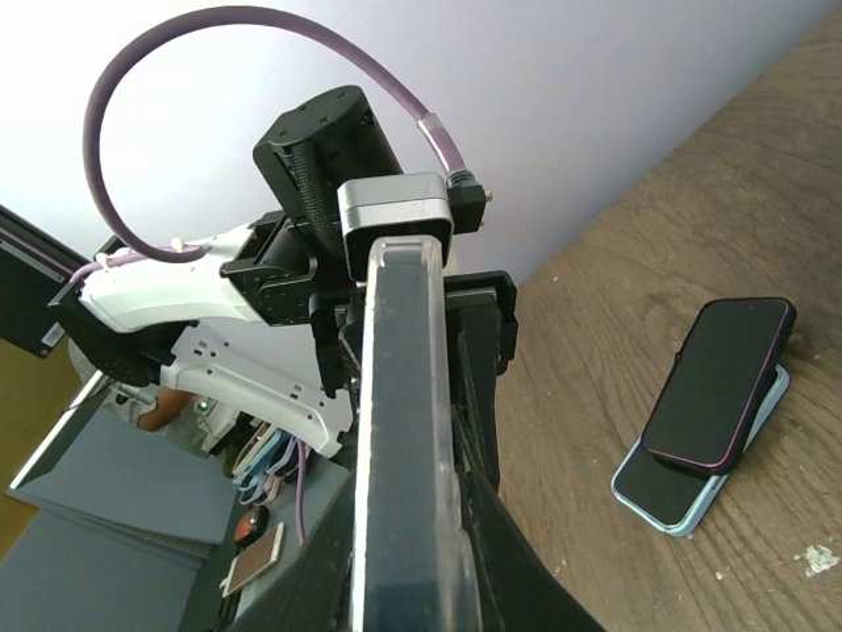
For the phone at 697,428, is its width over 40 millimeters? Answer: Yes.
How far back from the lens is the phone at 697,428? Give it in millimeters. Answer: 384 millimeters.
